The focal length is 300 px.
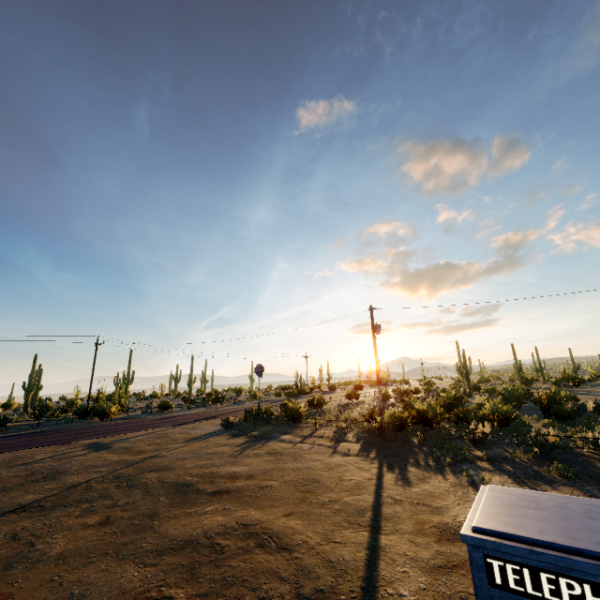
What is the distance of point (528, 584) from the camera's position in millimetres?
1591

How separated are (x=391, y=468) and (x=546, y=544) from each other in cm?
1203

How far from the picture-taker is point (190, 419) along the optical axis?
89.7 feet

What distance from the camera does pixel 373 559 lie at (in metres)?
6.13

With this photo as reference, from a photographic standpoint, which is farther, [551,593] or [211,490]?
[211,490]

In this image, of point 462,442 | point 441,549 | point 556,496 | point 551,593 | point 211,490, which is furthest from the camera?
point 462,442

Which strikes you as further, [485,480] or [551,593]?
[485,480]

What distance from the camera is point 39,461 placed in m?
14.2

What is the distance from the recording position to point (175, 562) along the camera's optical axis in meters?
6.27

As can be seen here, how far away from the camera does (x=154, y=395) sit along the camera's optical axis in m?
65.1

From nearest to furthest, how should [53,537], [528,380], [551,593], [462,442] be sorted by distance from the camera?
[551,593]
[53,537]
[462,442]
[528,380]

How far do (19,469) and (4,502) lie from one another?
4432 mm

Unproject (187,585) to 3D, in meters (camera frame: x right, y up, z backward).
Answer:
(-2.10, -5.30, -5.57)

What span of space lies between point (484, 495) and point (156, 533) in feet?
27.4

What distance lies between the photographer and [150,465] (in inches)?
515

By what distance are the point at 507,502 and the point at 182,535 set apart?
7921 mm

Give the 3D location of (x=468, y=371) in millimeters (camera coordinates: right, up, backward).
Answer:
(24979, -10646, -44531)

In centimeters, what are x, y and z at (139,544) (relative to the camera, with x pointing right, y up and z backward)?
(-375, -570, -700)

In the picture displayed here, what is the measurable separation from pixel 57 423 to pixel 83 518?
25605mm

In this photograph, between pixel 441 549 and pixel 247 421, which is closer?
pixel 441 549

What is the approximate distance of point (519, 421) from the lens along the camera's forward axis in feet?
65.7

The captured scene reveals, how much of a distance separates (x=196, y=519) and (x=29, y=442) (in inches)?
717

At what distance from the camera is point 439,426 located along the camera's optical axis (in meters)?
19.9
